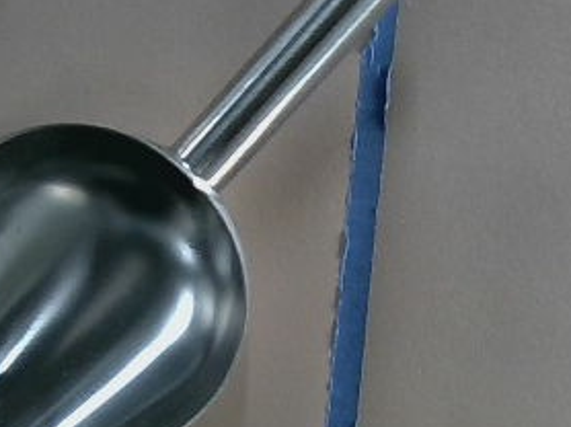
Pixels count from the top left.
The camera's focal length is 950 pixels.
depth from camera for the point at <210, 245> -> 27.1 cm.
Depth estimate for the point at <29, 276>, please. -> 28.1 cm.
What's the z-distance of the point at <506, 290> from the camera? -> 30.9 cm.
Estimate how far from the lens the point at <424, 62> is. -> 31.4 cm.
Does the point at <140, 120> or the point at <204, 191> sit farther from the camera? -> The point at <140, 120>.
